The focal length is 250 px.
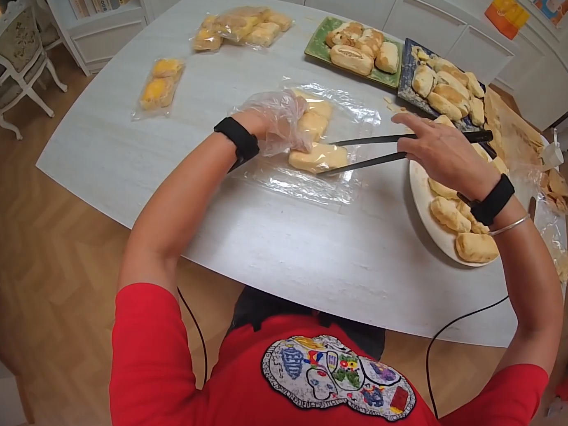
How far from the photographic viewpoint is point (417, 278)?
1.282 ft

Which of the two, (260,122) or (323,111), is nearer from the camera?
(260,122)

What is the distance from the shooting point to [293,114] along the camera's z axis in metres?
0.351

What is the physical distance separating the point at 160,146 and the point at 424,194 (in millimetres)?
500

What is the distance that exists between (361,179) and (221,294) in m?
0.833

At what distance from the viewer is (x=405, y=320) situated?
1.189 ft

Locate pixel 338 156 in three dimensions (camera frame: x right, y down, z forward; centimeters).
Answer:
(8.8, -9.2, 39.7)

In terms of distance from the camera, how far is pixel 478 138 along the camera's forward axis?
0.249 metres

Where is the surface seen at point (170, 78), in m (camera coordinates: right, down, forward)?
(-0.246, -0.282, 0.441)

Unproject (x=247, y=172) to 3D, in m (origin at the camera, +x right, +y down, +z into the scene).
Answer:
(-0.061, -0.067, 0.411)

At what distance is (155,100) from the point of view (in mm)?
423

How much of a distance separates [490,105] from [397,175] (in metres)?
0.502

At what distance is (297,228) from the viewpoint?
0.401m

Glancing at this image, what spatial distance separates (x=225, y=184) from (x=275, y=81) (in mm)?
251

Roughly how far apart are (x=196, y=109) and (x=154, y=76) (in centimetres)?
15.2

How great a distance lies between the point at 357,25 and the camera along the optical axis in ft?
1.691

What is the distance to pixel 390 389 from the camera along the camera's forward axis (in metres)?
0.211

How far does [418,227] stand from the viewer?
417 mm

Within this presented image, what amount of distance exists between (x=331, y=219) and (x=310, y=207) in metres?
0.040
